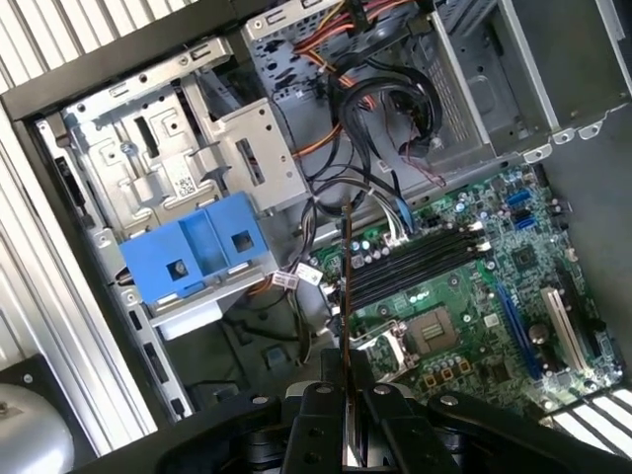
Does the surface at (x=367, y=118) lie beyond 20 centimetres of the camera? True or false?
true
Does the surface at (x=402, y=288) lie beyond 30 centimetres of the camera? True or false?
true
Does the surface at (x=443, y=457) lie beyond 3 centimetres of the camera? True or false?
true
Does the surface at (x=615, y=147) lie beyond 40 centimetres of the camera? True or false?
false
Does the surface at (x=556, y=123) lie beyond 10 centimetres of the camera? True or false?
true
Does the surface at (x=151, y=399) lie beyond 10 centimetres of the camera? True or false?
true
